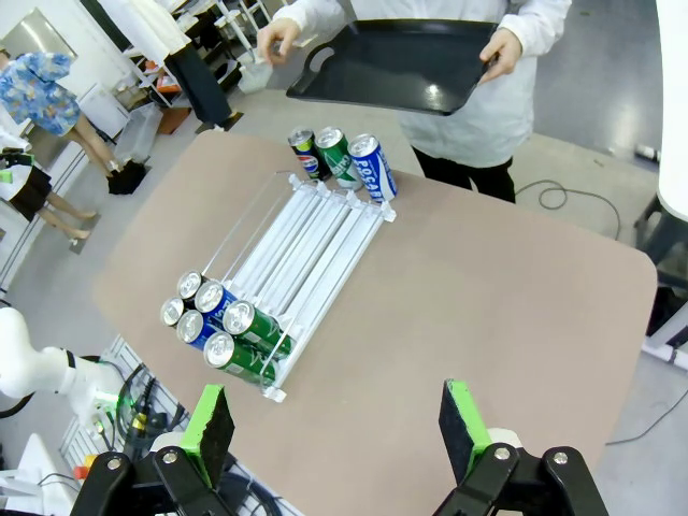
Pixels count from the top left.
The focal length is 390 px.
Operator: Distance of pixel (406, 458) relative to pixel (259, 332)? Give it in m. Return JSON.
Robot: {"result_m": 0.274}
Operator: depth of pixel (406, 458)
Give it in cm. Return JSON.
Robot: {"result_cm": 49.7}
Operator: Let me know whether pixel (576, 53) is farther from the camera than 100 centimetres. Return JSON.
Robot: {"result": true}
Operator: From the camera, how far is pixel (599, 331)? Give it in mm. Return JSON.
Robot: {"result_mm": 476}
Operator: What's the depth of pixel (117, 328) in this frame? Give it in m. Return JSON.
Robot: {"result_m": 0.827}
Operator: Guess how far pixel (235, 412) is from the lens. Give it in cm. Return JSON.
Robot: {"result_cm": 62.2}
